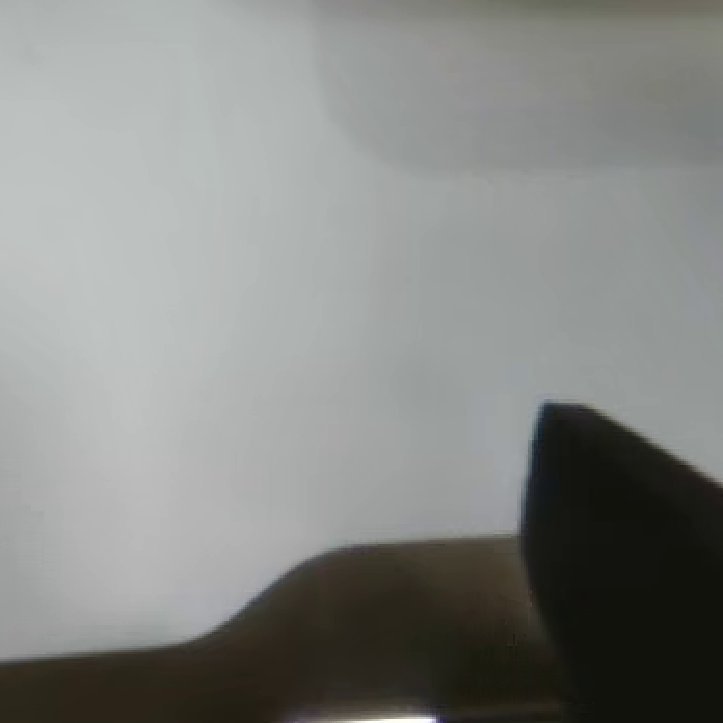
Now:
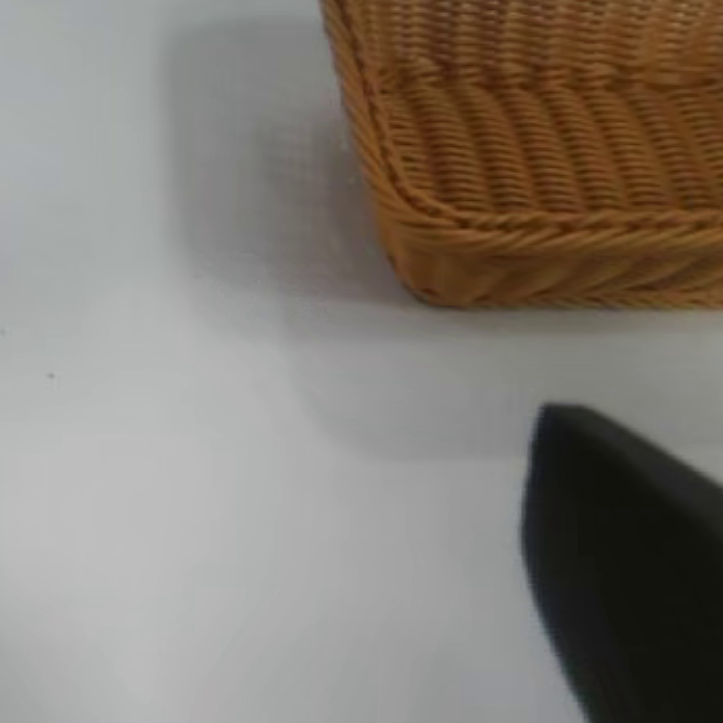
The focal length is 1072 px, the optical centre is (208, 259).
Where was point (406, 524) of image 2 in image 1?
[442, 241]
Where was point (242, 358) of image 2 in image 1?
[265, 35]
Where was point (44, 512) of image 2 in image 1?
[34, 218]
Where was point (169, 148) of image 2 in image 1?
out of view
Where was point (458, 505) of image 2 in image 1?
[502, 221]
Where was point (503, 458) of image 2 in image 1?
[559, 166]
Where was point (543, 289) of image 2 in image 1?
out of view
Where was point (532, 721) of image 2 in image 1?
hidden
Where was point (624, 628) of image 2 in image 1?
on the gripper
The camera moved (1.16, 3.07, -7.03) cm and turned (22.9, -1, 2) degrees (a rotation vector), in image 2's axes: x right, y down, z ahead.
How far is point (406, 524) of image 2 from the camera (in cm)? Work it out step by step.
In image 1: (442, 241)
Lens distortion: small
With the camera's turn undone = (442, 241) rotated by (-22.9, 1, -2) degrees = (488, 682)
Disparity in y = 682 - 524 = 158 px
Pixels from centre = 682 - 259 = 423 px
Depth = (focal length * move down - pixels from centre * move ahead) / disparity = (1072 * 3.07 - 423 * (-7.03)) / 158 = (3291.04 - (-2973.69)) / 158 = 6264.73 / 158 = 39.7 cm
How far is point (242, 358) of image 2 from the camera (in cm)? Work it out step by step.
In image 1: (265, 35)
Lens distortion: small
With the camera's turn undone = (265, 35) rotated by (-22.9, 1, -2) degrees = (284, 467)
Disparity in y = 467 - 358 = 109 px
Pixels from centre = 467 - 259 = 208 px
Depth = (focal length * move down - pixels from centre * move ahead) / disparity = (1072 * 3.07 - 208 * (-7.03)) / 109 = (3291.04 - (-1462.24)) / 109 = 4753.28 / 109 = 43.6 cm
